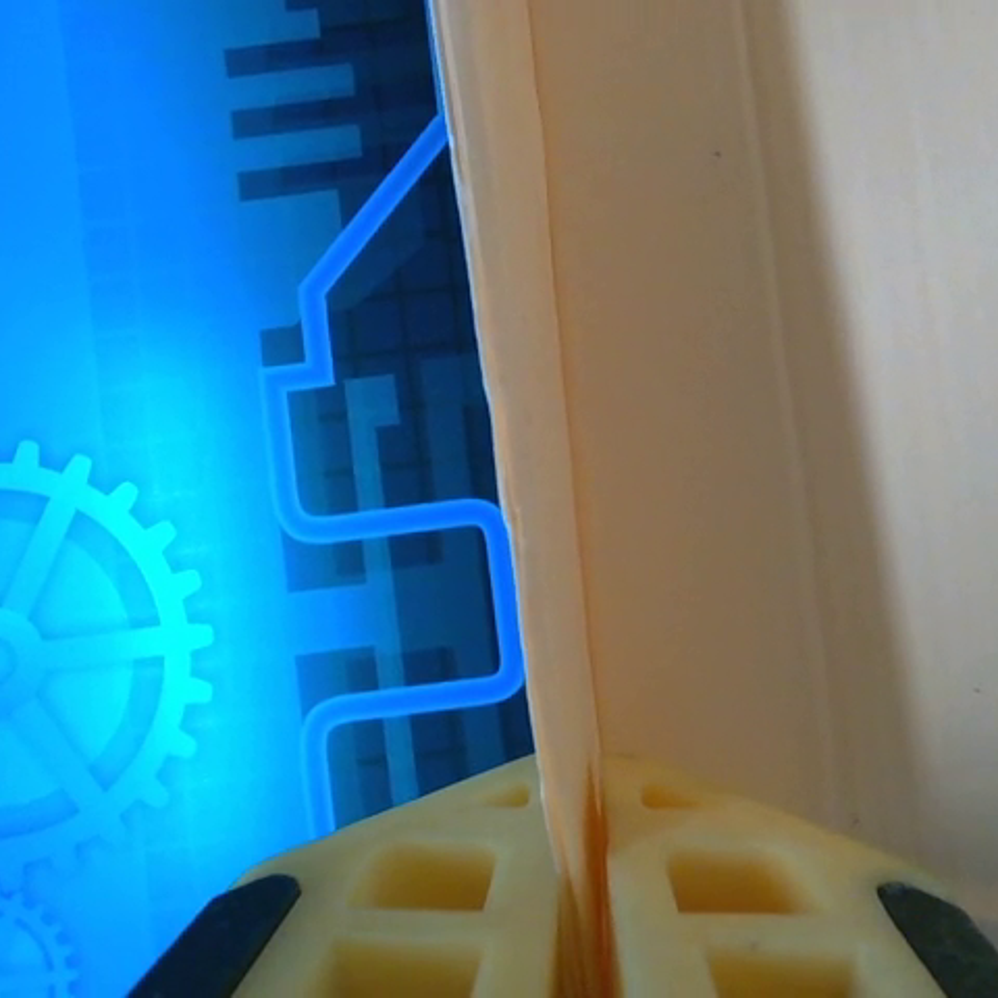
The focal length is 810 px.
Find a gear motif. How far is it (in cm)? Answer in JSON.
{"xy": [53, 635], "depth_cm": 52.6}
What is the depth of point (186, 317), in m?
0.535
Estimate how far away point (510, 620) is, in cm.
52.5
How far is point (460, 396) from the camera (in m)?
0.532
